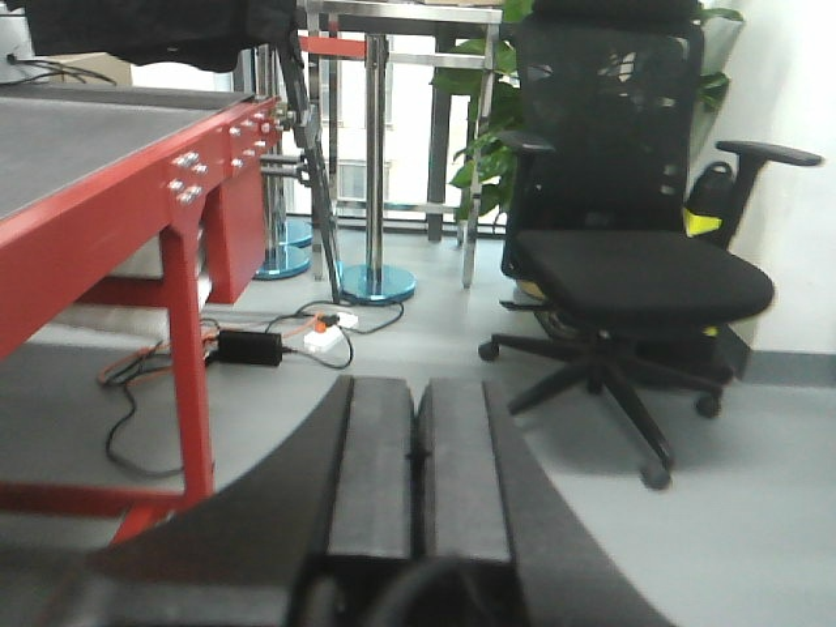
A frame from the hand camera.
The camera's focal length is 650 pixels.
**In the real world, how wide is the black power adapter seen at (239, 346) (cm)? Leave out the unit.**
10.4

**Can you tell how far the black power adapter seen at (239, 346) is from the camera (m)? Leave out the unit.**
2.059

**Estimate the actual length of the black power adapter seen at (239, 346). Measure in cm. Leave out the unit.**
20.8

